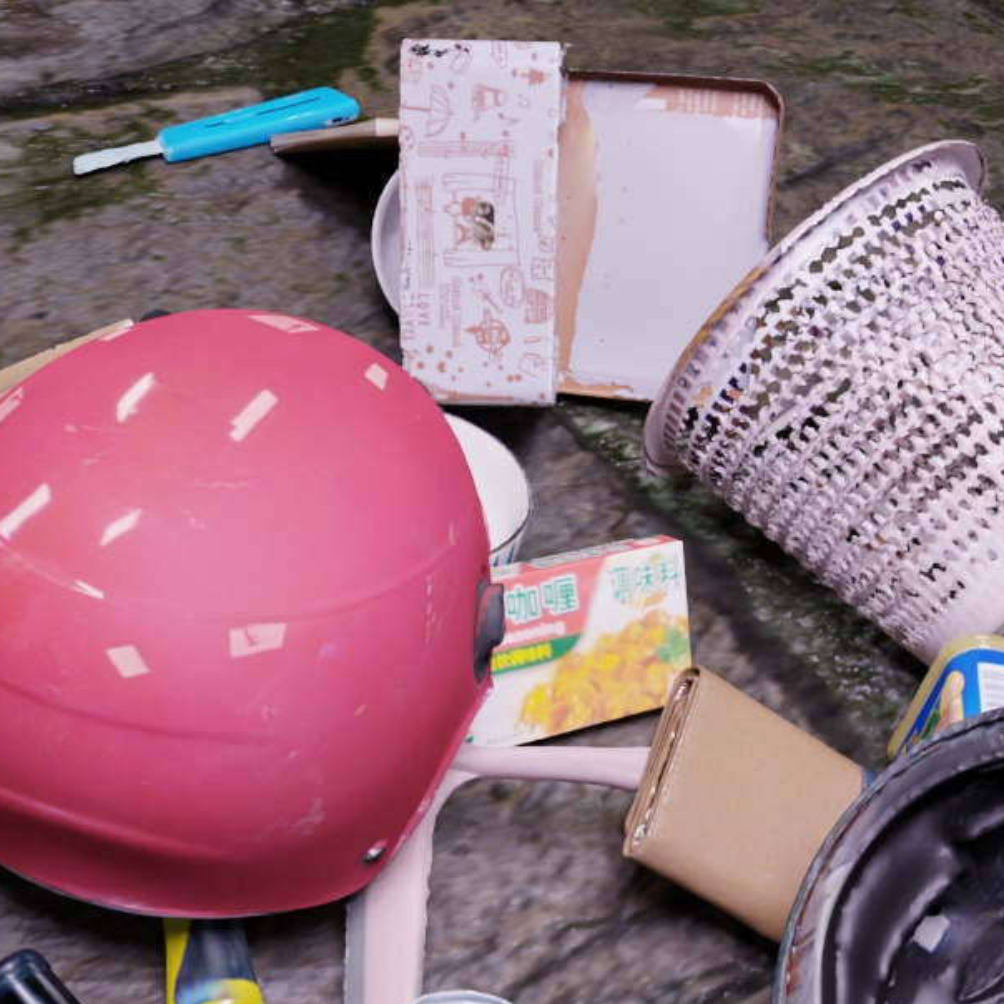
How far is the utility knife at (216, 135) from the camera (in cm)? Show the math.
Edge pixels: (74, 171), (353, 99)
True size across the view ≈ 18.7 cm
Apparent size = sqrt((353 - 74)^2 + (171 - 99)^2) = 288 px
Focal length ≈ 1530 px
Distance from the camera = focal length * true size / apparent size = 1530 * 18.7 / 288 = 99.3 cm
